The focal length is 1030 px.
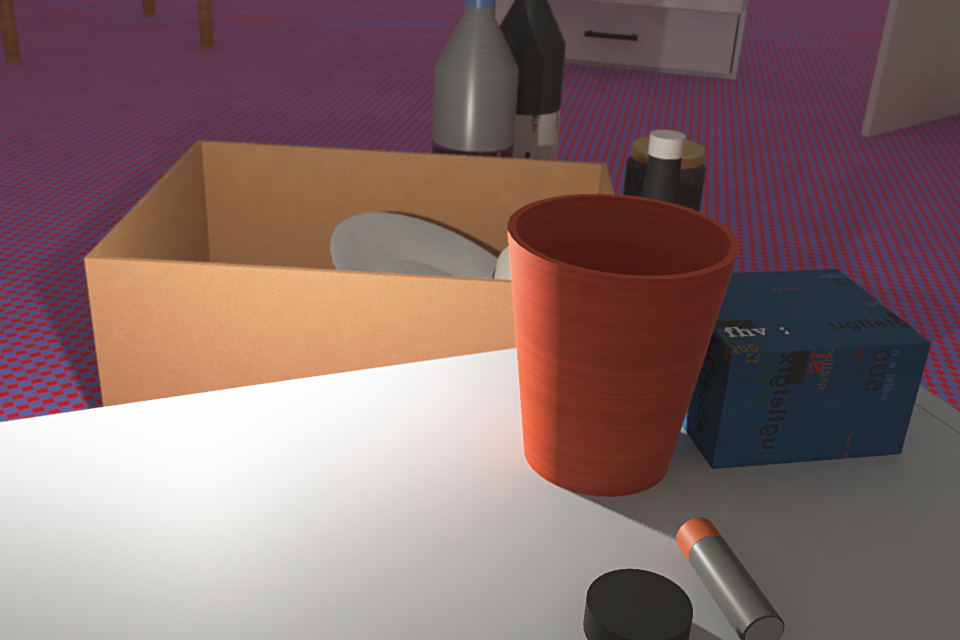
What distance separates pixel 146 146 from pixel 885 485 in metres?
1.351

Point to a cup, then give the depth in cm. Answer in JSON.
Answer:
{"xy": [611, 332], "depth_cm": 35.0}

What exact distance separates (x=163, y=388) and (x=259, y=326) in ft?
0.314

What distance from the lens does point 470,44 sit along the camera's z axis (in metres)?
1.043

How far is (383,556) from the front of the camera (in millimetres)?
353

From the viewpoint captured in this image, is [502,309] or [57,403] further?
[57,403]

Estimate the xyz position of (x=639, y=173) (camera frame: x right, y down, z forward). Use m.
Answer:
(0.175, -0.161, 1.137)

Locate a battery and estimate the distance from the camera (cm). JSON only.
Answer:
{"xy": [729, 582], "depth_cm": 33.0}

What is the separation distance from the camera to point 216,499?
377 millimetres

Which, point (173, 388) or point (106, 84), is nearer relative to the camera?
point (173, 388)

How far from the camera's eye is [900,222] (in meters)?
1.407

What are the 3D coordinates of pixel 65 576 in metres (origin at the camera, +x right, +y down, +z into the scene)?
(-0.135, 0.083, 0.336)

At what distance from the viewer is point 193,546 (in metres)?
0.353

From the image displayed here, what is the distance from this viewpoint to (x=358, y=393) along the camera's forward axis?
45.0 cm

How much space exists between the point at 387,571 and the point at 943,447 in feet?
0.800

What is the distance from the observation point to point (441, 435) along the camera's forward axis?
423mm

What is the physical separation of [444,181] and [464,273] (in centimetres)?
10.8

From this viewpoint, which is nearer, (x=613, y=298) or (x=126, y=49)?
(x=613, y=298)

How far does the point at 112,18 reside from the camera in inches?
94.39
